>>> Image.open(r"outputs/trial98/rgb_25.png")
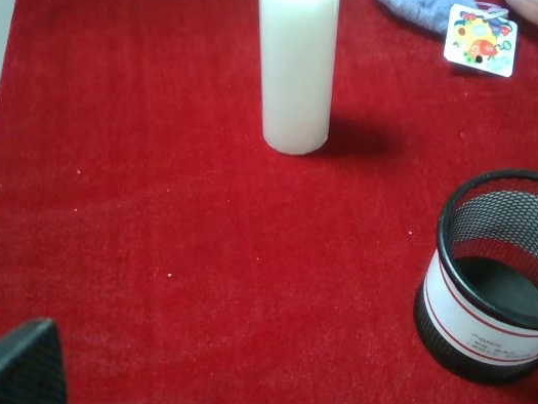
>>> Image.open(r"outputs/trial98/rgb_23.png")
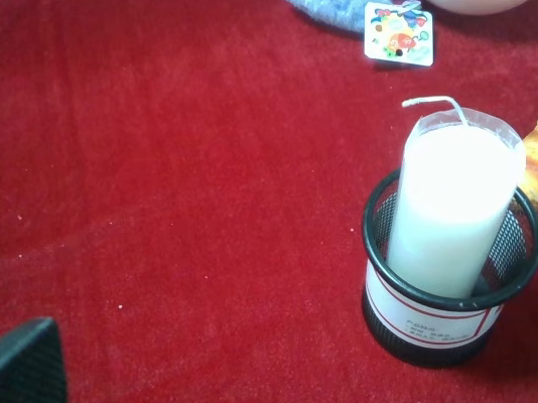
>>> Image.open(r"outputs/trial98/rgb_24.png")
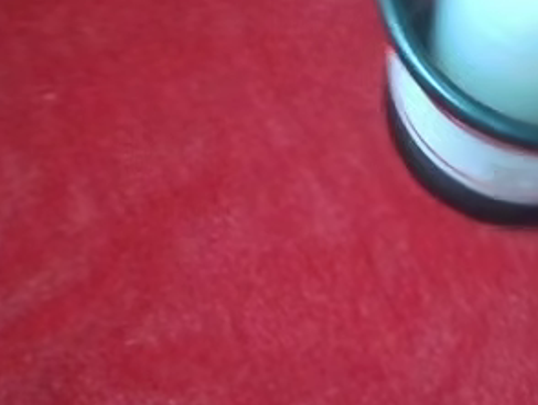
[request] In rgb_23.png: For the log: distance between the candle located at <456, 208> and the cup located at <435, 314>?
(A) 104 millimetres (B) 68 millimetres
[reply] (B)
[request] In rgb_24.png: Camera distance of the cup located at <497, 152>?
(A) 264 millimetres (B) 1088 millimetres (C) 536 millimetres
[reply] (A)
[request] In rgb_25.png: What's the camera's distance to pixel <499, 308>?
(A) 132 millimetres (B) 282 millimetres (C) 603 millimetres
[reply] (B)
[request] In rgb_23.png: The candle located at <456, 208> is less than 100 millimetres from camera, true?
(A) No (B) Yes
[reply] (A)
